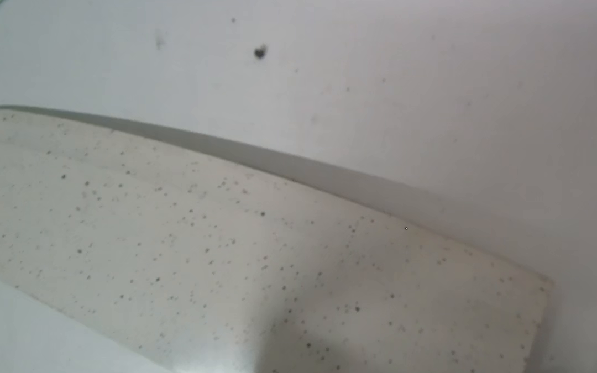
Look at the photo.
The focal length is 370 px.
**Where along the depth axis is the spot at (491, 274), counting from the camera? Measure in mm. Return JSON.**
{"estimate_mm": 86}

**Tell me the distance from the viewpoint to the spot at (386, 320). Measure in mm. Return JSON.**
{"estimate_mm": 97}

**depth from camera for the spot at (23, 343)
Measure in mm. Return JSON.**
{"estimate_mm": 158}

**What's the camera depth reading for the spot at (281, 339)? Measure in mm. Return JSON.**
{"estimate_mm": 111}

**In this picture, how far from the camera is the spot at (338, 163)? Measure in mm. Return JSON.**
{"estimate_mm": 105}

